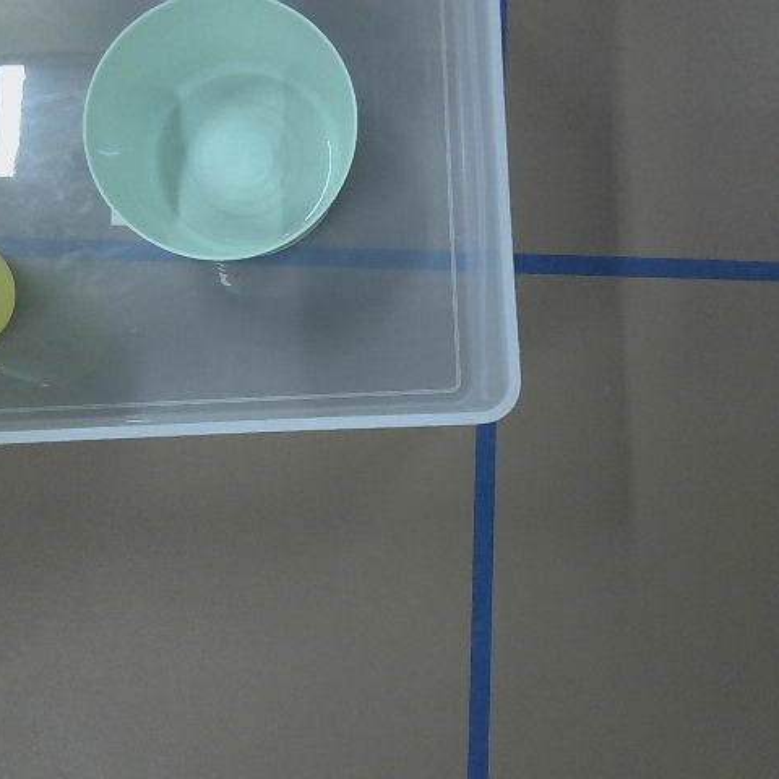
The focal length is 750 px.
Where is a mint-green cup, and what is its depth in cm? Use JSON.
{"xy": [223, 109], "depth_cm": 37.4}
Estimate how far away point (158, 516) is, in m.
0.364
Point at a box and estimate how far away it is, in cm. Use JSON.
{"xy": [380, 323], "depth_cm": 37.1}
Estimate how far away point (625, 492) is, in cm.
37.0
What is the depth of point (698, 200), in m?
0.377
